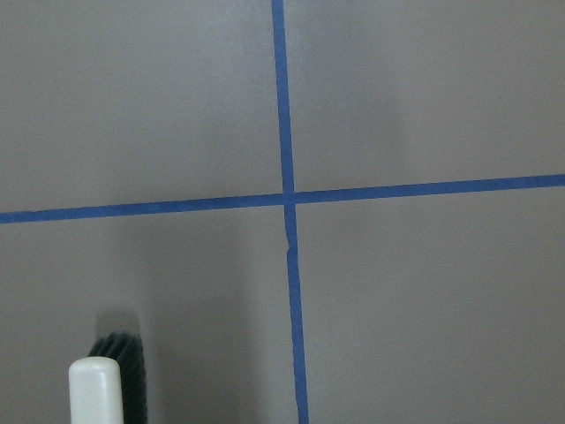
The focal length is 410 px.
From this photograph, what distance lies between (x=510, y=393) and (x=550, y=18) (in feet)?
1.07

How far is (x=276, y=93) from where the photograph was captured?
0.36 m

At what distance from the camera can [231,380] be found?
358mm

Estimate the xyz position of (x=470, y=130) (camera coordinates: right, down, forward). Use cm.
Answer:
(16.1, -6.9, 35.2)

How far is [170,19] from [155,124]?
9.4 centimetres

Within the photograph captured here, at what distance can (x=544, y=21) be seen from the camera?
35.0 centimetres

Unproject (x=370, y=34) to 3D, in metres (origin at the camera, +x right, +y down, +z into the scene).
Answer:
(0.076, -0.154, 0.356)

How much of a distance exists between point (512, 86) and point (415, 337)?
0.764ft

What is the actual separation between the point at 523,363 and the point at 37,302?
0.43 m

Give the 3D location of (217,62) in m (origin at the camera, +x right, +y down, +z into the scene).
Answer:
(-0.058, -0.131, 0.361)

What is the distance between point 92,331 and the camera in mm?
363

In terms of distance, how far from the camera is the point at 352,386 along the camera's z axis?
13.92 inches

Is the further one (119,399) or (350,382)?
(350,382)

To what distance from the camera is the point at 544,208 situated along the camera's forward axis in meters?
0.35

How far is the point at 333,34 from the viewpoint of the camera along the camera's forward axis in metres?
0.36

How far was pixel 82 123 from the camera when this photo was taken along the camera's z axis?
36.4 cm

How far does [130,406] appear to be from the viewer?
360 millimetres

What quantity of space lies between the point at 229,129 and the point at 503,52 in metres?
0.25

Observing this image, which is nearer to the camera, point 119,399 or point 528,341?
point 119,399

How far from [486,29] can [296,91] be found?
0.17 meters

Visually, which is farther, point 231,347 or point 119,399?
point 231,347
